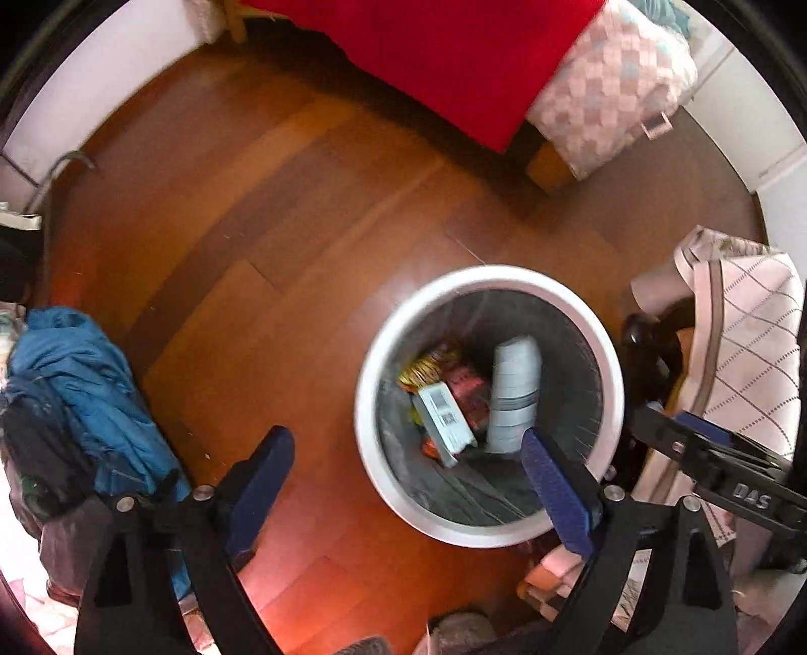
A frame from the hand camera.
Depth-wise, of the barcode box and the white round bin, the nearer is the white round bin.
The barcode box has a width of 5.3 cm.
The actual distance between the barcode box near (444,418) and the white round bin near (486,528) is close to 17.1 cm.
